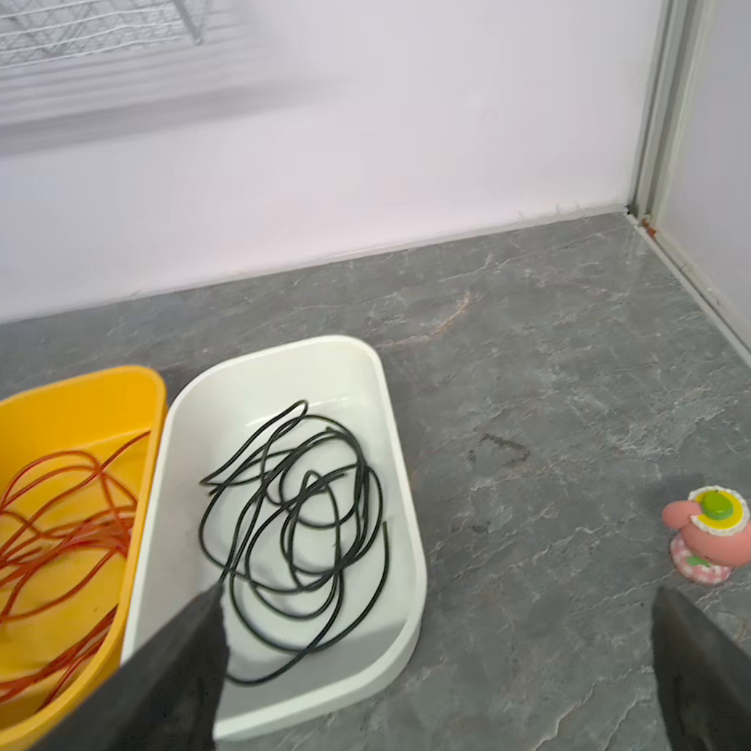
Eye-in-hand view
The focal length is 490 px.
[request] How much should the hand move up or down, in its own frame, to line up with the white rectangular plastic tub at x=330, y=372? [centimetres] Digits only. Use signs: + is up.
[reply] -12.5
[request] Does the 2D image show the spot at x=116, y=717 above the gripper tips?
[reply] no
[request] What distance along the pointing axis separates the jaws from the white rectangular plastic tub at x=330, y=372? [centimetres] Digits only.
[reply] 30.2
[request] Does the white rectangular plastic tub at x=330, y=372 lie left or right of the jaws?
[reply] left
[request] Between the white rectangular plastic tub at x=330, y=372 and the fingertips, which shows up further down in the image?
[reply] the fingertips
